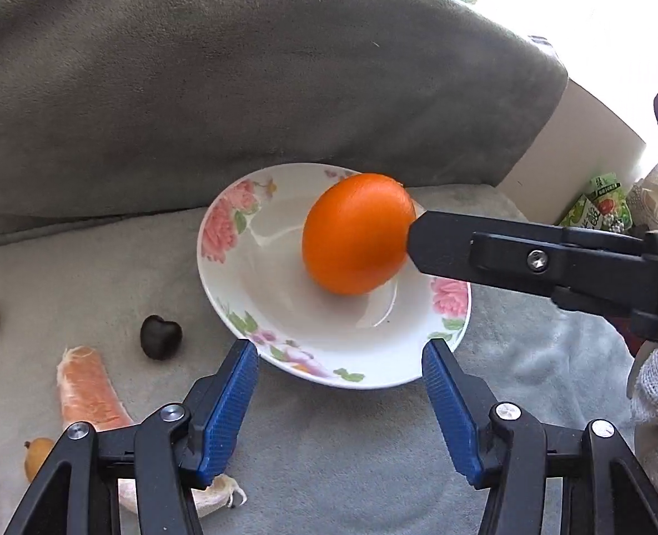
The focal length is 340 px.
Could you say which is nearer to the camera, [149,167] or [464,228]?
[464,228]

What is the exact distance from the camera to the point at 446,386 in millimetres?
90

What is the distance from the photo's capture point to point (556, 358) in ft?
0.75

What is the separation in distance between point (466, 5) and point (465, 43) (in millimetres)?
35

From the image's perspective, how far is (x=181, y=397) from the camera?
0.515 feet

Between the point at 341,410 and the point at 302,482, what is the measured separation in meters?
0.05

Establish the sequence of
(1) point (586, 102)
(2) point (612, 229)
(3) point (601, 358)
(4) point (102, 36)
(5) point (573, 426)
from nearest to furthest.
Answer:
(4) point (102, 36) < (5) point (573, 426) < (3) point (601, 358) < (1) point (586, 102) < (2) point (612, 229)

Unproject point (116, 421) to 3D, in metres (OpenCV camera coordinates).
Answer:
(-0.103, 0.075, 0.129)

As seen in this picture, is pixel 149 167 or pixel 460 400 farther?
pixel 149 167

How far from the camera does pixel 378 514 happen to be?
0.14m

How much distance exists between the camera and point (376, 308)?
0.22 m

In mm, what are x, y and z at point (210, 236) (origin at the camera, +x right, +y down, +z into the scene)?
(-70, -18, 192)

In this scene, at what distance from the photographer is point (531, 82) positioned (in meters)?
0.26

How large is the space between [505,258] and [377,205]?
109 mm

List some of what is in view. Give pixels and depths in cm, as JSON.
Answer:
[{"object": "dark cherry", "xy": [161, 336], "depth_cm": 15.9}, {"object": "pale orange slice", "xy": [89, 391], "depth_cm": 12.8}]

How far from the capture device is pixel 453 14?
190 mm

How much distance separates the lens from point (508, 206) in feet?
1.20

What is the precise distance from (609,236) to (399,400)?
0.16 m
